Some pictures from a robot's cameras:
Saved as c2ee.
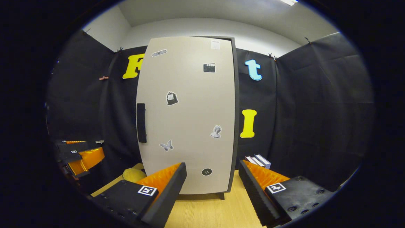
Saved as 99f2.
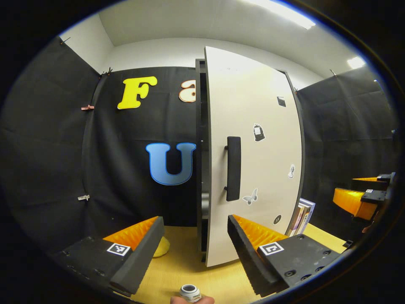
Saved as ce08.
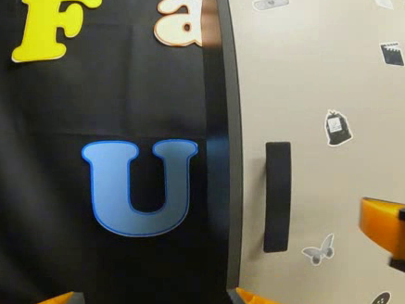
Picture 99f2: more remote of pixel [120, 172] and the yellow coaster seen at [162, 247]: Pixel [120, 172]
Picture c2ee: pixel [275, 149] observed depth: 915 mm
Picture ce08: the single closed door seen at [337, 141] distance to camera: 362 mm
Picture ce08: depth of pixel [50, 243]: 718 mm
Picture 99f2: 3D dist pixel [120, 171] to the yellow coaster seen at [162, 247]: 585 mm
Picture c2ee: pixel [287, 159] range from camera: 730 mm
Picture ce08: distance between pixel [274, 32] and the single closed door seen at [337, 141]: 182 mm
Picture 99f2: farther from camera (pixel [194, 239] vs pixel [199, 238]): Pixel [194, 239]
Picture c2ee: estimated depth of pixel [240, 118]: 970 mm
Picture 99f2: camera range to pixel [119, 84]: 779 mm
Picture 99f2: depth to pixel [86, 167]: 669 mm
